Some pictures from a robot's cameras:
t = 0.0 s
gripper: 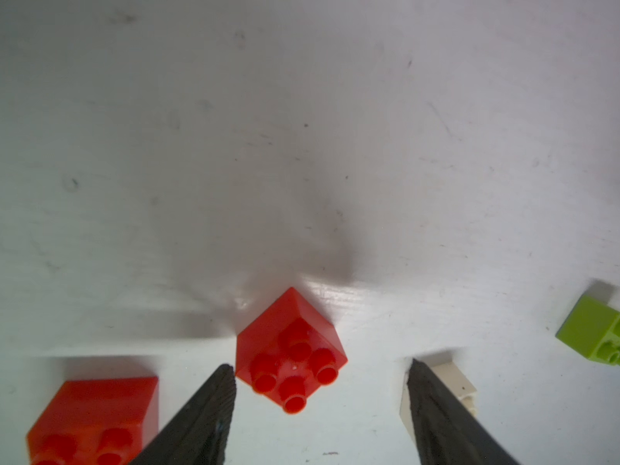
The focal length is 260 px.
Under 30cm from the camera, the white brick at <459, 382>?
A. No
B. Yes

B.

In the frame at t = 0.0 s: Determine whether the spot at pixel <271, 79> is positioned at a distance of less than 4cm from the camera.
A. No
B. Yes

A.

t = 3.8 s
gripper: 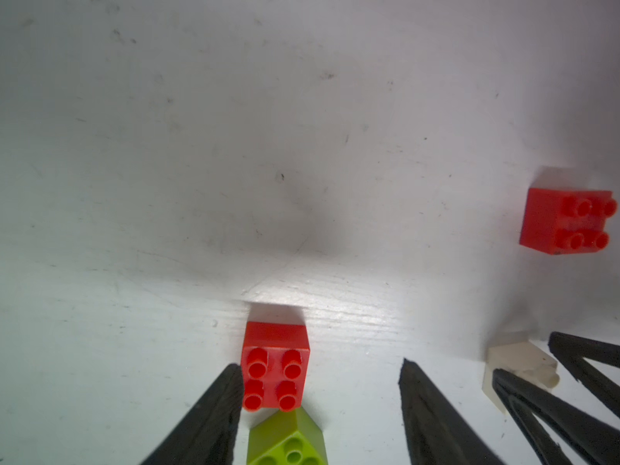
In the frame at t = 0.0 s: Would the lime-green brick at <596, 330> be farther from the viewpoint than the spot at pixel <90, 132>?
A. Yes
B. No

A.

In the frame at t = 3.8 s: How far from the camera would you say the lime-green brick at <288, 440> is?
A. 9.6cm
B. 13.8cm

B.

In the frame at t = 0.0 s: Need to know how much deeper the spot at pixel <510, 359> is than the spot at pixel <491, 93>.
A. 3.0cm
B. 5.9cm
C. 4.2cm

B.

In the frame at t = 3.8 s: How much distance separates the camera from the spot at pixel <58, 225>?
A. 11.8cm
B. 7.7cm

A.

